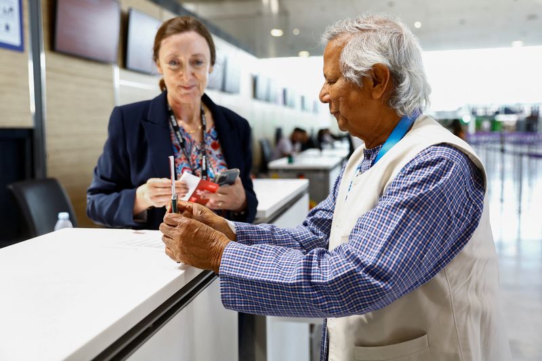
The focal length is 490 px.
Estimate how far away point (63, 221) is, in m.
2.462
